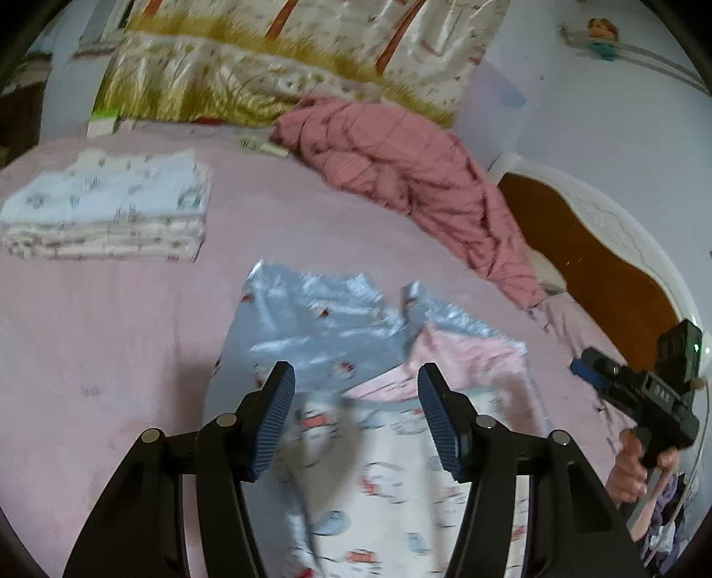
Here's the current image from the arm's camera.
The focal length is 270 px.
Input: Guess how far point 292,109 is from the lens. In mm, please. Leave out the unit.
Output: 758
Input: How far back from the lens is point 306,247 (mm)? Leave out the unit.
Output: 429
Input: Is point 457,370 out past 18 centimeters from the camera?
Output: Yep.
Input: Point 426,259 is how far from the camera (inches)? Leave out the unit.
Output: 24.1
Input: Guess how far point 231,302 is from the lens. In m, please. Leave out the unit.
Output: 0.281
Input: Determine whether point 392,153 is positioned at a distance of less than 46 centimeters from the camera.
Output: Nope.
